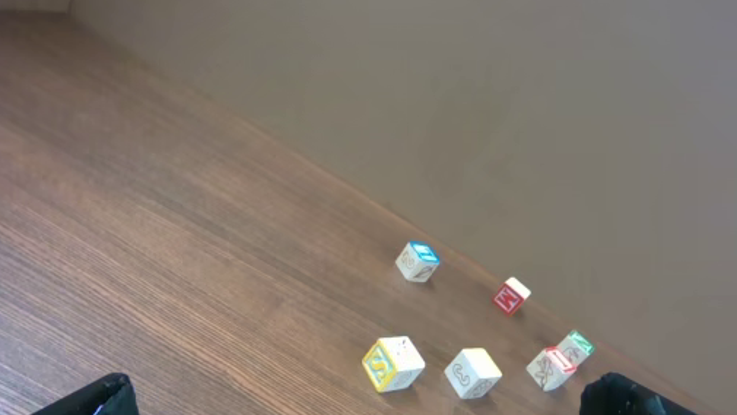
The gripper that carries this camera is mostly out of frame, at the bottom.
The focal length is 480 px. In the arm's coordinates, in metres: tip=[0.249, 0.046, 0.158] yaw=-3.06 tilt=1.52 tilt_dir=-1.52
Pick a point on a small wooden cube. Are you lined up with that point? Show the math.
Small wooden cube: at (472, 373)
Spot straight below the gripper: below the image
Offset right in the image ~ 0.176 m
Offset up in the image ~ 0.212 m
Image right, in the arm's axes = (cos(yaw), sin(yaw)) = (cos(-3.06), sin(-3.06)) = (-0.997, -0.082)
Image up, in the arm's axes = (-sin(yaw), cos(yaw)) = (0.082, -0.997)
Move = offset right * image right + offset up * image up = 0.176 * (-0.997, -0.082) + 0.212 * (0.082, -0.997) = (-0.158, -0.226) m
Goal = tip + move = (0.249, 0.046) + (-0.158, -0.226) = (0.091, -0.180) m
Distance to move = sqrt((-0.158)**2 + (-0.226)**2) = 0.276 m
Lined up (within 0.02 m)? 0.276 >= 0.02, so no
